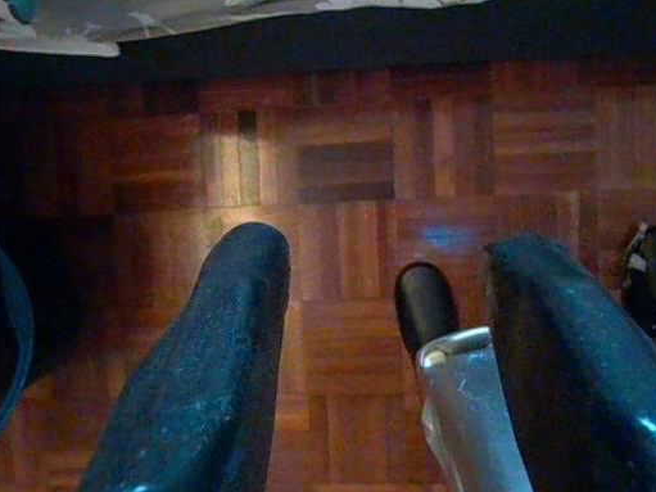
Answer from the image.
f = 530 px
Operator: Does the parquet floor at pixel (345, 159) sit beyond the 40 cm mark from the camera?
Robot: yes
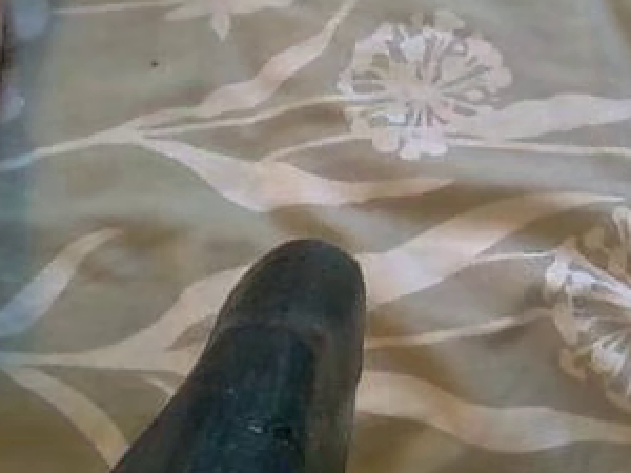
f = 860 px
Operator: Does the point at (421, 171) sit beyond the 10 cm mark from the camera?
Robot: yes
